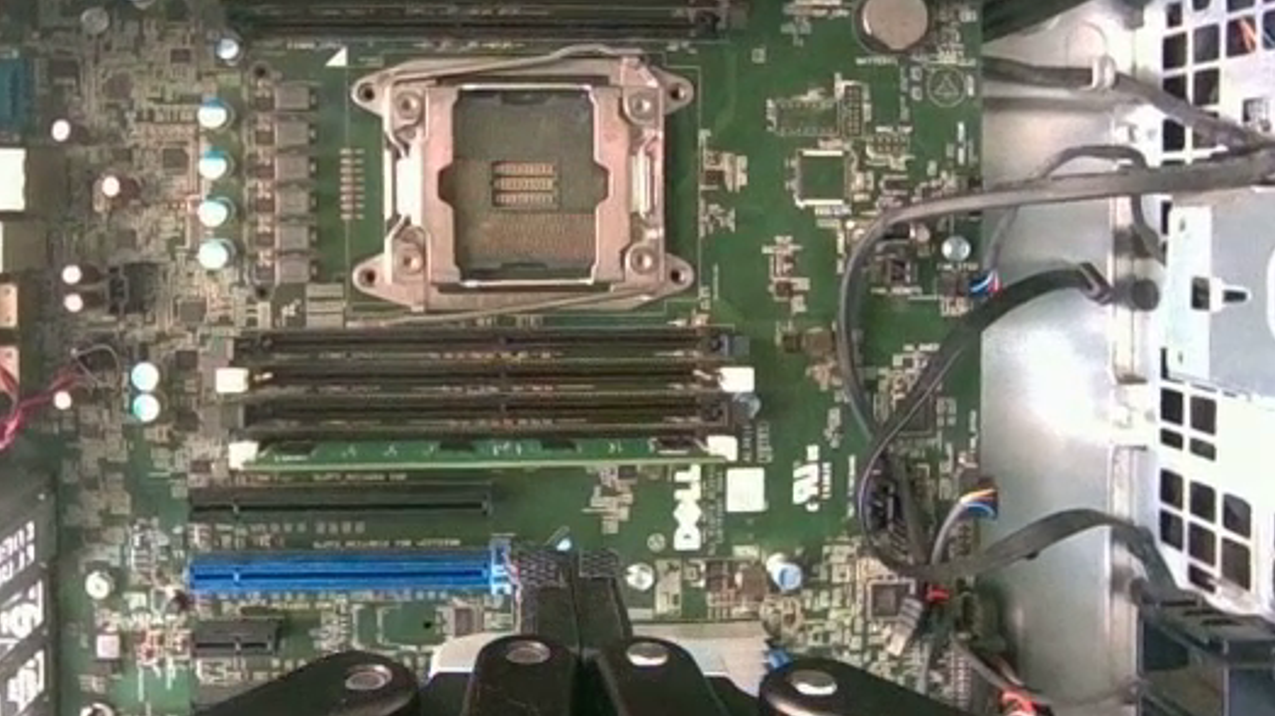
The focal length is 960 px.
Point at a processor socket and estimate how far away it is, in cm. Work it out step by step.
Position in the image: (524, 164)
Edges: (385, 183), (663, 183)
Span in pixels = 663 - 385 = 278 px
Actual span ≈ 8.5 cm
Depth = focal length · actual span / span in pixels = 960 · 8.5 / 278 = 29.4 cm
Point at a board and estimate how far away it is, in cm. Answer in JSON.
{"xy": [809, 127], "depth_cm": 30.0}
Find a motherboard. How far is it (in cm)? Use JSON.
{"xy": [453, 203], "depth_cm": 29.3}
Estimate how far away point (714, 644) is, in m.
0.297
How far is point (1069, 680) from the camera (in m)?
0.319
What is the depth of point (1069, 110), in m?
0.320
